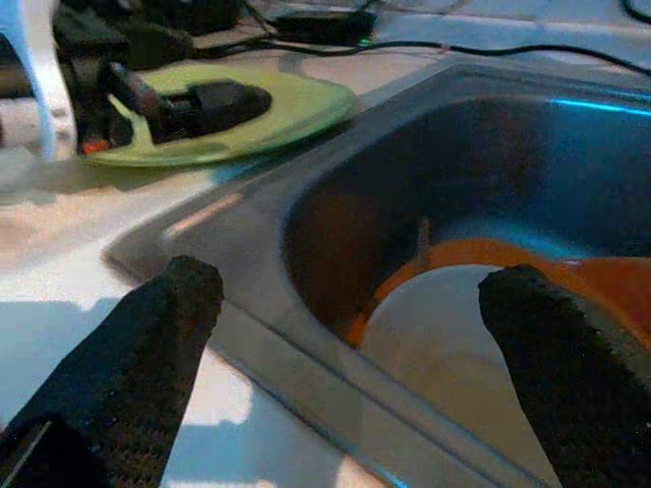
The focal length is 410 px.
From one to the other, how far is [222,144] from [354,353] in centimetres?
19.5

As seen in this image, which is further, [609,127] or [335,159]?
[609,127]

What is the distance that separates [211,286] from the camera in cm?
9.7

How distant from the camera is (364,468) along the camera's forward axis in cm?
12.4

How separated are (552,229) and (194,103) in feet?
1.206

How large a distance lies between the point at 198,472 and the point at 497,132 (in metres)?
0.386

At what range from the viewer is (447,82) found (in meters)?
0.411

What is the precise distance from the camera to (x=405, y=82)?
0.418 m

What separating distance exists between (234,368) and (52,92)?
13.5 centimetres

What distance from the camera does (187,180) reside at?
268 mm

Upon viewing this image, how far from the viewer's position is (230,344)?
0.533 ft

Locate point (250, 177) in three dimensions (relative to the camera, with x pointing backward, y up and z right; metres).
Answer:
(-0.262, 0.042, -0.046)

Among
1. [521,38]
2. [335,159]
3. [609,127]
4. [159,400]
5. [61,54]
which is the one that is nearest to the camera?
[159,400]

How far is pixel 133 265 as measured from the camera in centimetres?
19.9

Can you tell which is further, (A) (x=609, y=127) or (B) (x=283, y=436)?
(A) (x=609, y=127)

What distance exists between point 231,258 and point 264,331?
5.2 cm

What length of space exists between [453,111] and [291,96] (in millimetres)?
152

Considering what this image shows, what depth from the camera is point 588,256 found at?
16.15 inches

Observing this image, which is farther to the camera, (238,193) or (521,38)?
(521,38)

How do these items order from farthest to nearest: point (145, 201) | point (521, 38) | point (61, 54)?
1. point (521, 38)
2. point (145, 201)
3. point (61, 54)

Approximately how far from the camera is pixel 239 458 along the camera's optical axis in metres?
0.130

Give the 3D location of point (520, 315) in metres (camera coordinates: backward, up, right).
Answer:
(-0.086, -0.015, 0.042)

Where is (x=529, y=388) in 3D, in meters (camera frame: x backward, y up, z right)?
(-0.083, -0.030, 0.042)
